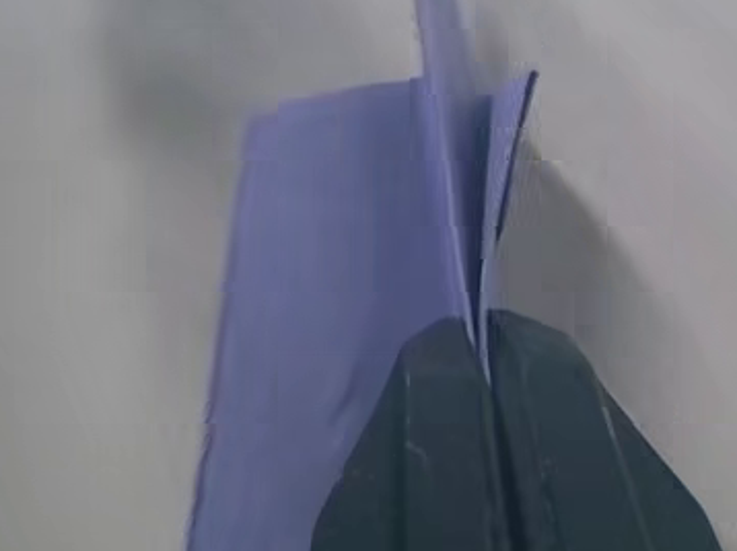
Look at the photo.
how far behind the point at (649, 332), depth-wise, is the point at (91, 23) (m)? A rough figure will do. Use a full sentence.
In this image, the point at (91, 23) is behind the point at (649, 332) by roughly 0.10 meters.
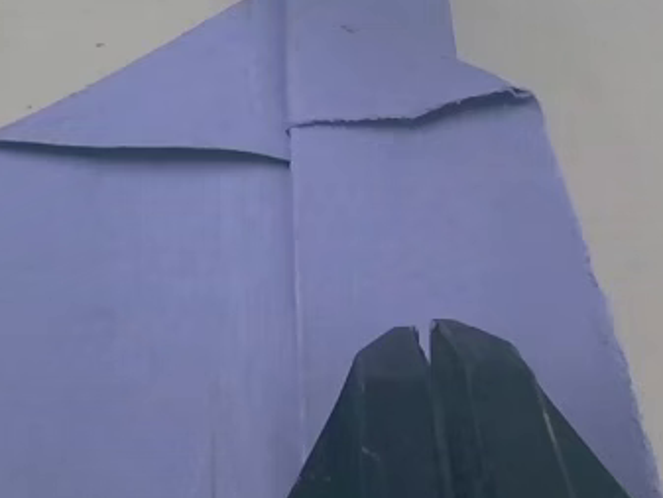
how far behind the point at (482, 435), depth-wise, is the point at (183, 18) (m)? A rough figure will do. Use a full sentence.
In this image, the point at (183, 18) is behind the point at (482, 435) by roughly 0.07 meters.
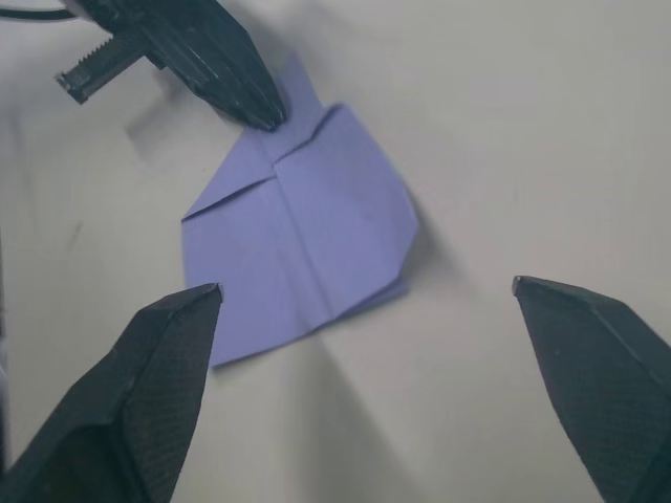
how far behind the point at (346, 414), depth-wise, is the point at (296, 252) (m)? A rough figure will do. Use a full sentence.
In this image, the point at (296, 252) is behind the point at (346, 414) by roughly 0.03 meters.
